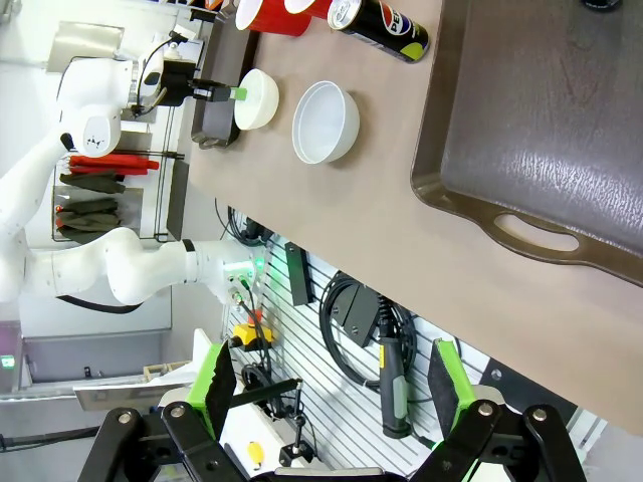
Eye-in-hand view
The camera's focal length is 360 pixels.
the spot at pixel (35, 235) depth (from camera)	3048 mm
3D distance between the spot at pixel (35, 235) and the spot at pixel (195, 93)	3781 mm
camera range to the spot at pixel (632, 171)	212 mm
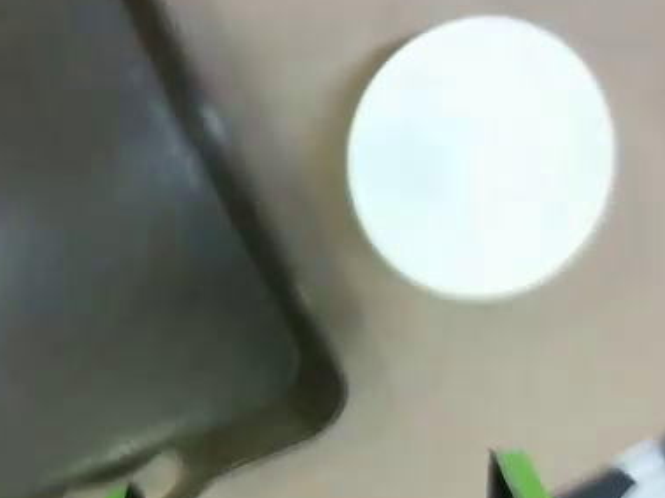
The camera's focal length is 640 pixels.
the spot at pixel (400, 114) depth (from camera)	245 mm
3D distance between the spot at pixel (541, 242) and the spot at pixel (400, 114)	81 mm
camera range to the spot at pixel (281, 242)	299 mm
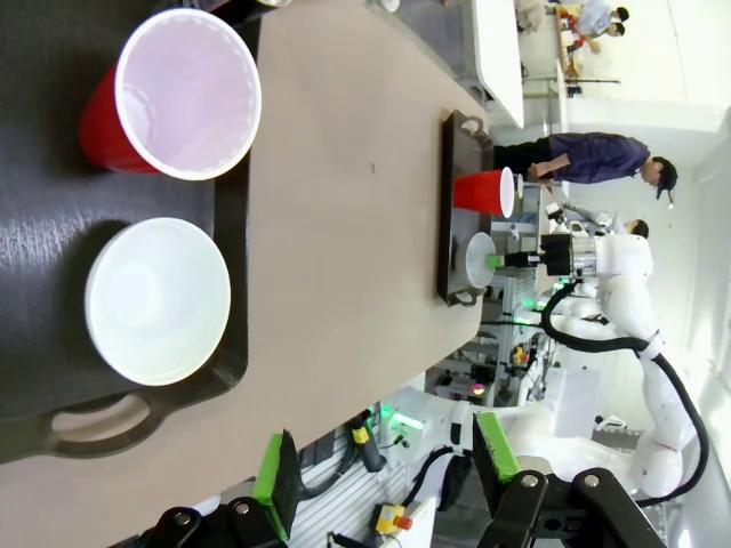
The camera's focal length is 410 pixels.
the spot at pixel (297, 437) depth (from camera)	471 mm
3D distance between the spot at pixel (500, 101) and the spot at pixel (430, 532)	1394 mm
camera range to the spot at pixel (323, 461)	769 mm
